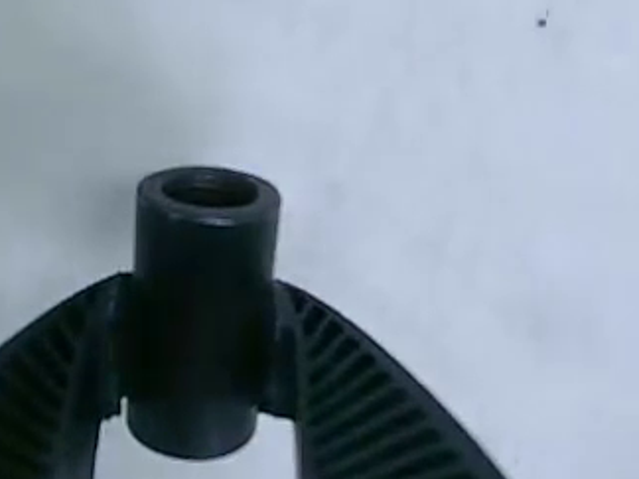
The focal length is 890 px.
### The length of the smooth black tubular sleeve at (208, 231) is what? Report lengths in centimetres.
4.1 cm or so.

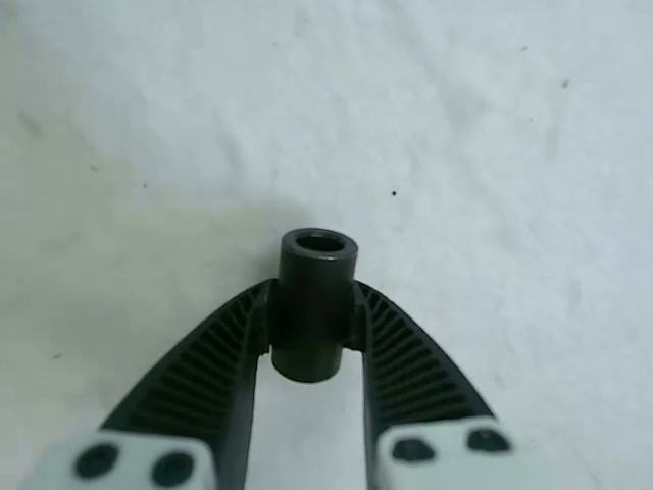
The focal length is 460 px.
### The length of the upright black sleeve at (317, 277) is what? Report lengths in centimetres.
4.1 cm or so.

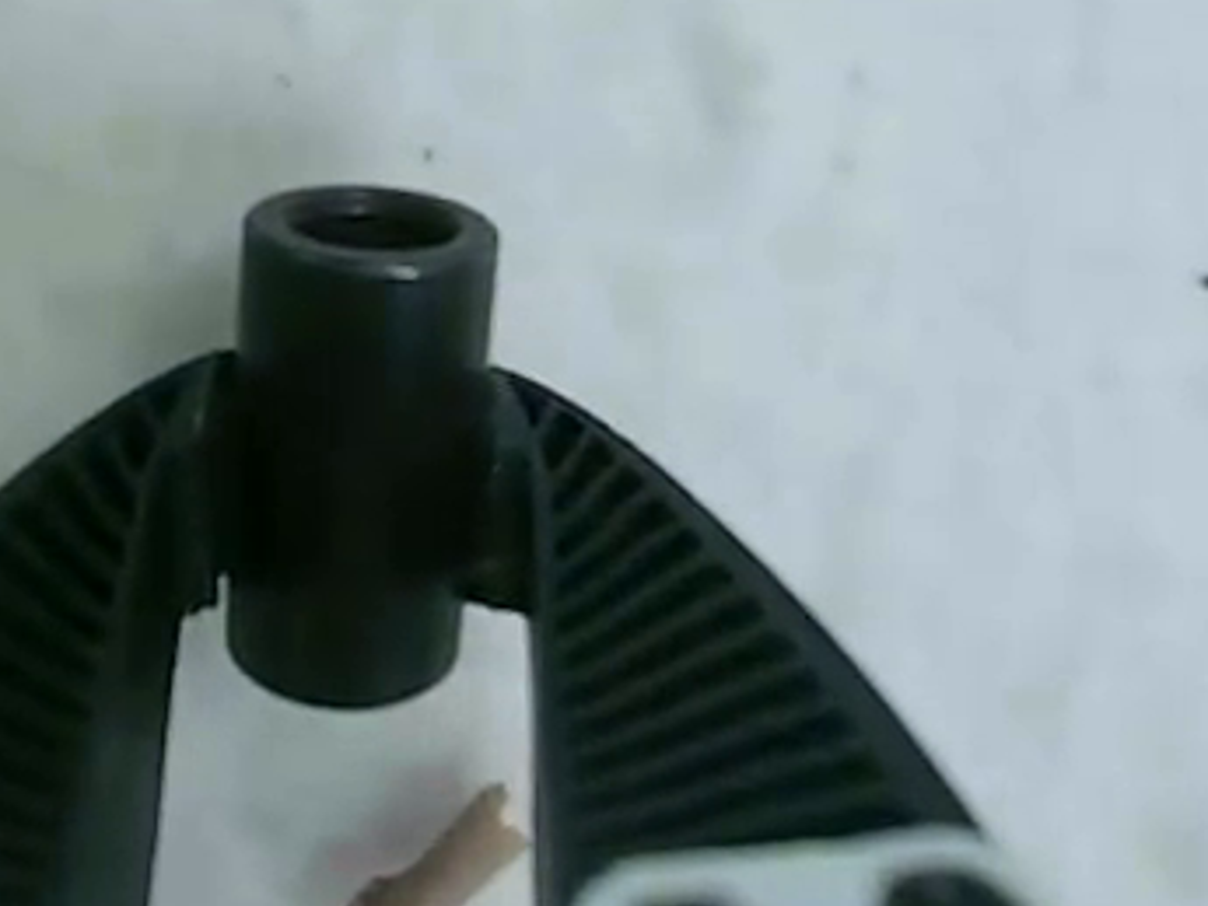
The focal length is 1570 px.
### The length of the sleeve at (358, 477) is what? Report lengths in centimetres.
3.9 cm or so.

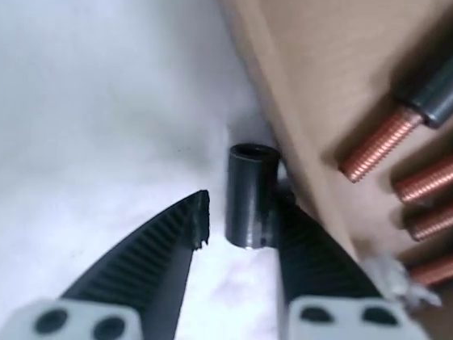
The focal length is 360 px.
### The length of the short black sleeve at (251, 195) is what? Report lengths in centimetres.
3.3 cm or so.

